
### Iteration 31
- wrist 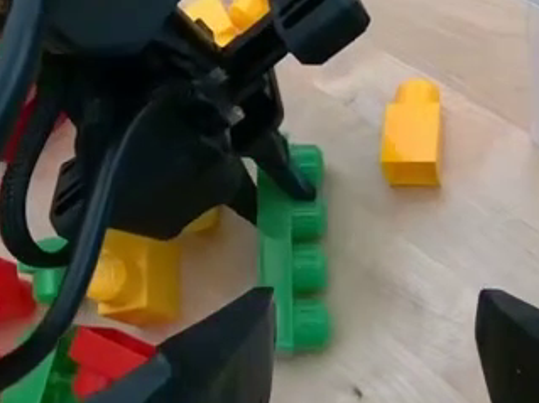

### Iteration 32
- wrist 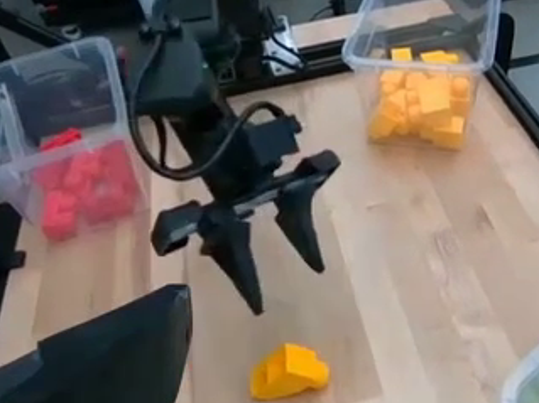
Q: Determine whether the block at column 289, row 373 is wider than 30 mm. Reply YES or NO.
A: YES
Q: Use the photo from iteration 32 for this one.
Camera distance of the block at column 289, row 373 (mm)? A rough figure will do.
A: approx. 514 mm
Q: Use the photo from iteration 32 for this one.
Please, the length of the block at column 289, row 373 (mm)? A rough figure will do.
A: approx. 78 mm
